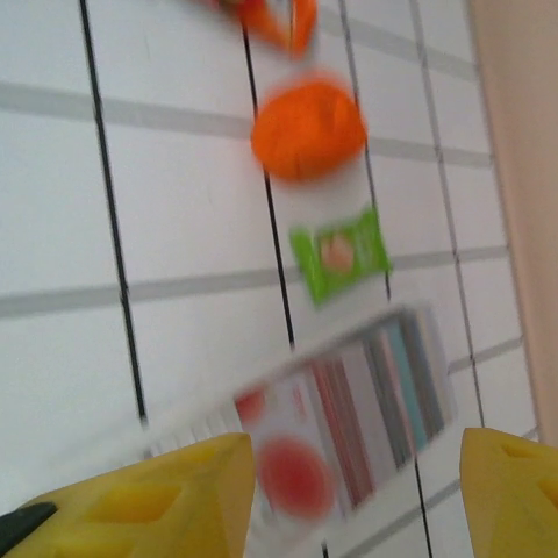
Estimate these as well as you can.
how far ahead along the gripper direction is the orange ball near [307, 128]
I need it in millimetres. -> 218 millimetres
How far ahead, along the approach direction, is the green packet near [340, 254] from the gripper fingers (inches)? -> 9.1 inches
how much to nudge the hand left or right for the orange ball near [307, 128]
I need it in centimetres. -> 2.5 centimetres to the left
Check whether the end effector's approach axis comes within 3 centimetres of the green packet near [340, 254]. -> no
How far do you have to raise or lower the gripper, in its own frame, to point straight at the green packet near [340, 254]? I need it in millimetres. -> 53 millimetres down
